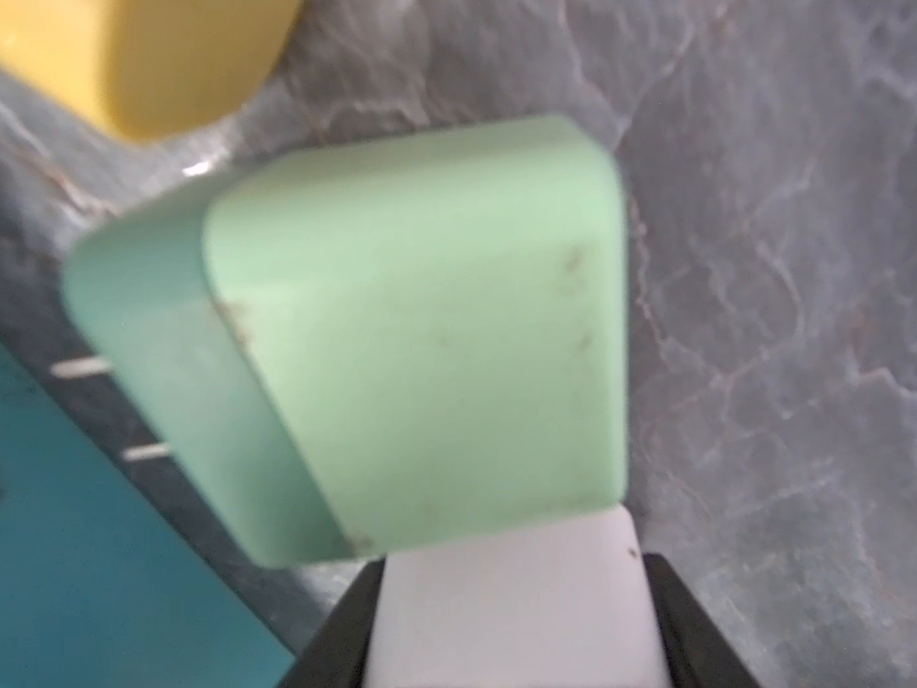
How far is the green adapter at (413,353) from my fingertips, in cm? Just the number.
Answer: 7.6
